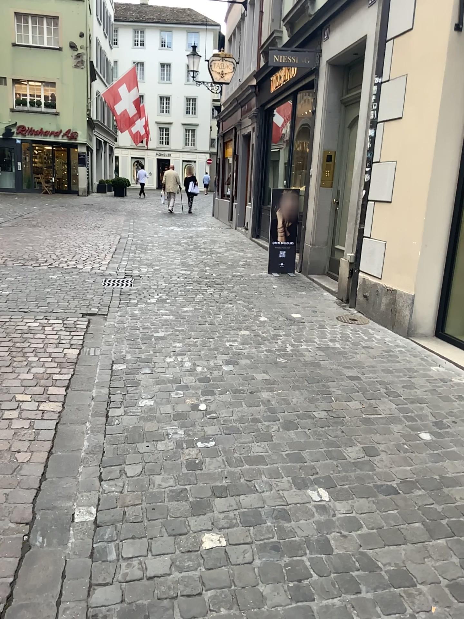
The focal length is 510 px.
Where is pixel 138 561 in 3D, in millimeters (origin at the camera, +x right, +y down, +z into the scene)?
(-339, 938, 1871)

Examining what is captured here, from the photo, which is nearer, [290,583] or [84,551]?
[290,583]

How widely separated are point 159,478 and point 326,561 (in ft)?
2.78

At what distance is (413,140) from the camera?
454 centimetres

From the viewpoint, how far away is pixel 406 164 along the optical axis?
4633 millimetres

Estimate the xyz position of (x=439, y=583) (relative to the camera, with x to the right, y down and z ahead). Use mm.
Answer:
(738, 989, 1820)

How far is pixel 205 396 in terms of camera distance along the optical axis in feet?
10.8

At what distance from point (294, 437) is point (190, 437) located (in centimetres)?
57

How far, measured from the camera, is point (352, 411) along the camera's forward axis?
10.4 ft

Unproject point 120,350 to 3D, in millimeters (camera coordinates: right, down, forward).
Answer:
(-859, 373, 4012)

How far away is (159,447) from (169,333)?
1.83 meters

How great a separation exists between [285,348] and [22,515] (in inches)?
100

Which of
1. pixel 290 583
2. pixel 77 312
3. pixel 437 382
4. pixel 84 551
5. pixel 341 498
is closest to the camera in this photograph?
pixel 290 583

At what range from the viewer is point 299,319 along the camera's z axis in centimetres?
497

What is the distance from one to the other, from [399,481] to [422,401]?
3.32 ft

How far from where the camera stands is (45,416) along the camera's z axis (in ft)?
9.57

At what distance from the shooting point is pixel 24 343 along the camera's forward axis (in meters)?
4.00

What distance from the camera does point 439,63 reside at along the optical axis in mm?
4141

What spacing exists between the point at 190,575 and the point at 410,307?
11.2ft

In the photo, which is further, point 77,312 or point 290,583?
point 77,312

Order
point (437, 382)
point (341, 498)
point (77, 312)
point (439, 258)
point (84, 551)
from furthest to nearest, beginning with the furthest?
point (77, 312) → point (439, 258) → point (437, 382) → point (341, 498) → point (84, 551)

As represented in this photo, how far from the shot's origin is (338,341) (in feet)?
14.5

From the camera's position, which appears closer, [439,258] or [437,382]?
[437,382]
